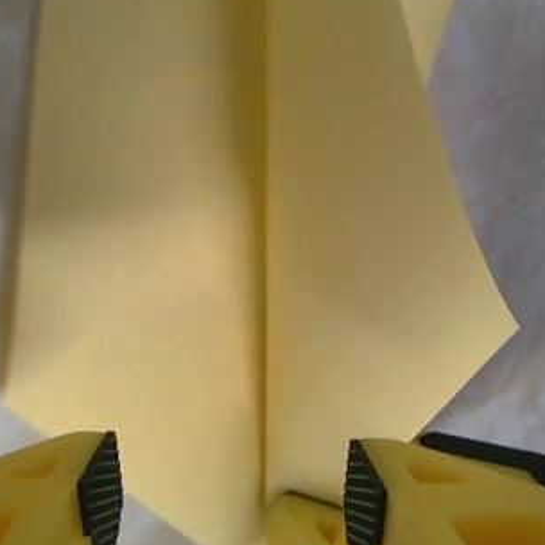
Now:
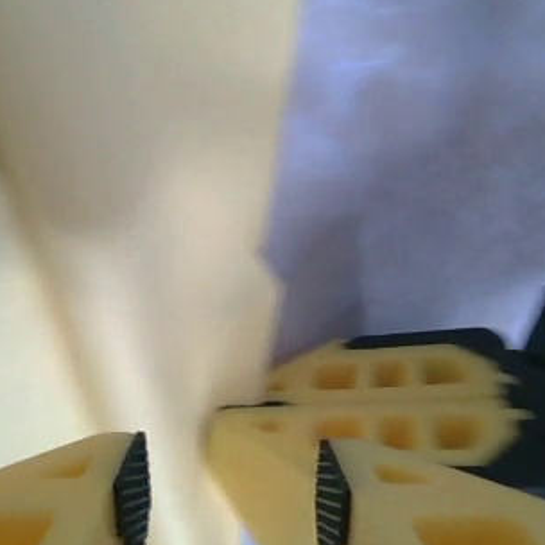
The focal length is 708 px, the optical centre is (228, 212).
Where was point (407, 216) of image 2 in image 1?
[502, 123]
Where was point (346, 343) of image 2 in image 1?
moved
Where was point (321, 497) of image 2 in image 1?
on the gripper
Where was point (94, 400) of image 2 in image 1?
[259, 238]
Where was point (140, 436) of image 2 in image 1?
on the gripper
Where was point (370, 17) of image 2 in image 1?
out of view
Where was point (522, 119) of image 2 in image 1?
out of view
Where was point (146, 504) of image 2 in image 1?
on the gripper
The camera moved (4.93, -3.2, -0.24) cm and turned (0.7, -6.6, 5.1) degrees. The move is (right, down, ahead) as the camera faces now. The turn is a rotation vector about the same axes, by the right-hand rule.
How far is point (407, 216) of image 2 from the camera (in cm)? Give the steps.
Match in image 1: (502, 123)
Lens distortion: small
With the camera's turn undone = (502, 123) rotated by (-0.7, 6.6, -5.1) degrees = (591, 98)
Parallax in x = 591 - 407 = 184 px
Pixels from centre = 591 - 228 = 363 px
Depth = (focal length * move right - pixels from centre * move ahead) / parallax = (708 * 4.93 - 363 * (-0.24)) / 184 = (3490.44 - (-87.12)) / 184 = 3577.56 / 184 = 19.4 cm
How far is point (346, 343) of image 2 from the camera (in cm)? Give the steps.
Match in image 1: it moved, so can't triangulate
Depth by eye: about 17.6 cm
